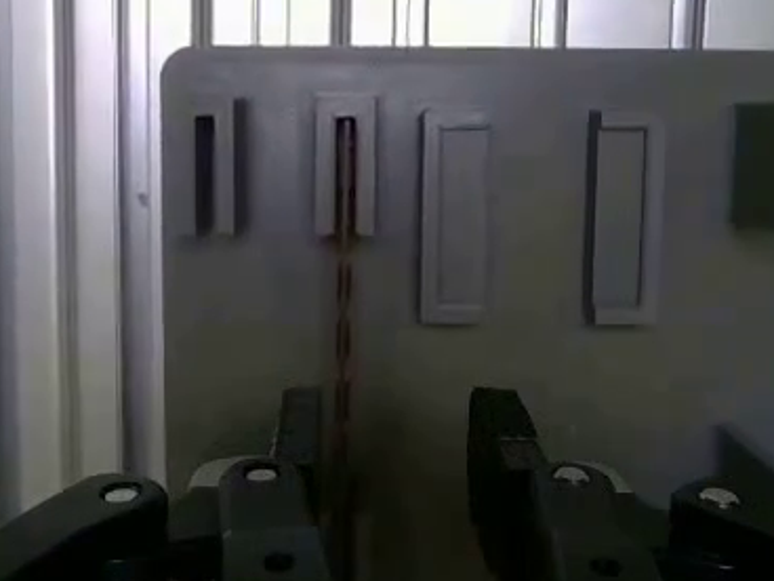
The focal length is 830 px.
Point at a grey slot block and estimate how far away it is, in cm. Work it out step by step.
Pixel: (455, 137)
Endpoints: (453, 325), (455, 112)
Span in pixels = sqrt((455 - 453)**2 + (325 - 112)**2) = 213 px
True span ~ 5.8 cm
Distance = focal length * true span / span in pixels = 830 * 5.8 / 213 = 22.6 cm
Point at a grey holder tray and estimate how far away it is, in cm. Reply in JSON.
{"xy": [638, 241], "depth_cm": 22.6}
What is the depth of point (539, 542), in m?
0.097
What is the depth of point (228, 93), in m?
0.228
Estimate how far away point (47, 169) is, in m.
0.242
